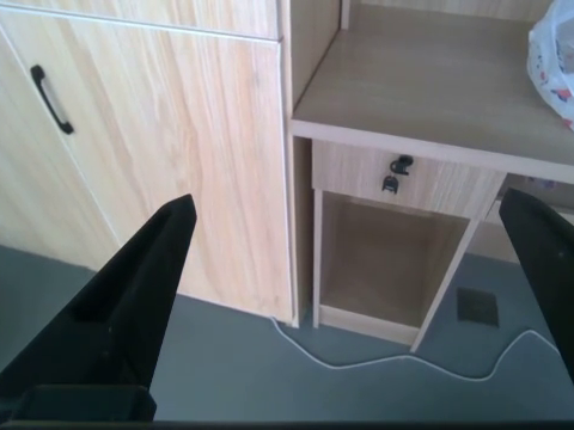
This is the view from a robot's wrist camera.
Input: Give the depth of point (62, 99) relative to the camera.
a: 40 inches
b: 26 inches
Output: b
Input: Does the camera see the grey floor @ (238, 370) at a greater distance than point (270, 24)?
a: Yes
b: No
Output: a
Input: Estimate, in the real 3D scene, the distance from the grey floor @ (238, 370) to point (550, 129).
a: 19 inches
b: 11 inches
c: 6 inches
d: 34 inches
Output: d
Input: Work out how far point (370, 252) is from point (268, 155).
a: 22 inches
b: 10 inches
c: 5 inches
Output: a
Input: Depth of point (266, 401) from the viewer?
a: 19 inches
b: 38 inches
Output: b
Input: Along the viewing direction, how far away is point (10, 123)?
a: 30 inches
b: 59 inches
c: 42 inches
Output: a
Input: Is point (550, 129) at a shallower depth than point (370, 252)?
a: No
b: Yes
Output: b
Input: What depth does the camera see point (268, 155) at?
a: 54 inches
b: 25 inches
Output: b
